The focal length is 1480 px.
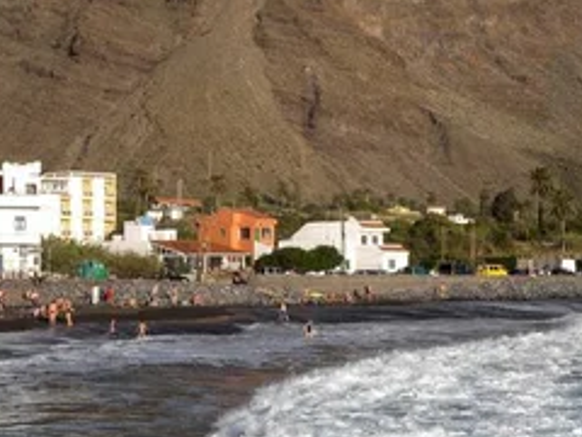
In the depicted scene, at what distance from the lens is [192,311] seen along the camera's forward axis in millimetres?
69658

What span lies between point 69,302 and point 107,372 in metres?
29.1

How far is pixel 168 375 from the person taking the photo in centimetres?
3598

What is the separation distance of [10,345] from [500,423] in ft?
76.4

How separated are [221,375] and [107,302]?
35.9 m

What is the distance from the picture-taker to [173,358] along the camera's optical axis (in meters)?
41.8

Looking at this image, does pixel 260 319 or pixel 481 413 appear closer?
pixel 481 413

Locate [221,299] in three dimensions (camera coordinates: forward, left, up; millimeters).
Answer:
(79677, 3716, -4342)

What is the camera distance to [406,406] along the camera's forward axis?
1117 inches

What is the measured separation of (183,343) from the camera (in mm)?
48660

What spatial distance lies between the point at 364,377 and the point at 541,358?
921 cm

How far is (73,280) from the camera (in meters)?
79.5

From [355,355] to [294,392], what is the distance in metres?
12.3

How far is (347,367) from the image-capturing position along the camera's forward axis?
38362mm

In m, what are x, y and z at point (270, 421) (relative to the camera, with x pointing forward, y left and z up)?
(25.83, 0.37, -3.47)

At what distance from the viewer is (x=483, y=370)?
3765 cm

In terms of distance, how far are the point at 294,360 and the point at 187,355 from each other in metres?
3.34

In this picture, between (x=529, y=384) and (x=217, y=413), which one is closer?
(x=217, y=413)

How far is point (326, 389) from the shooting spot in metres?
31.9

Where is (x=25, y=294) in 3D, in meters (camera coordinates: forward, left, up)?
(68.84, 12.40, -3.60)

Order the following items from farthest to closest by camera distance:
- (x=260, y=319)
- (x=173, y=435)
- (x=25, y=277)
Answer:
(x=25, y=277) → (x=260, y=319) → (x=173, y=435)

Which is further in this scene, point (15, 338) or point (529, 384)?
point (15, 338)

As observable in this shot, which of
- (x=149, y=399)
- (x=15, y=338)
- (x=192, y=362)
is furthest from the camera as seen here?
(x=15, y=338)
